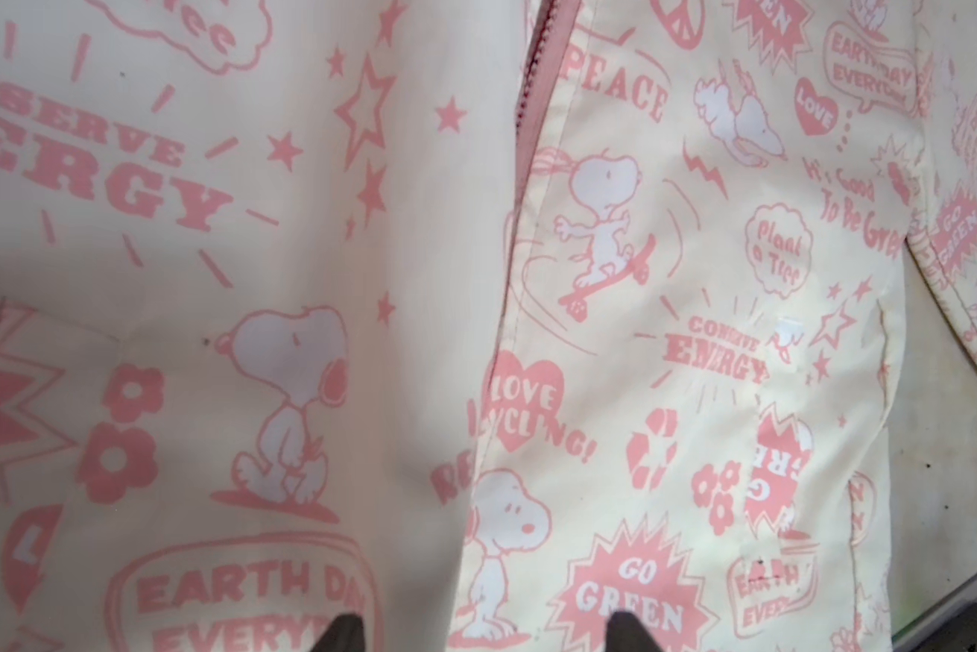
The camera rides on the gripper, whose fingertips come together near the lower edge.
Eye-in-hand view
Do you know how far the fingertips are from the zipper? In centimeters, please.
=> 17.3 centimeters
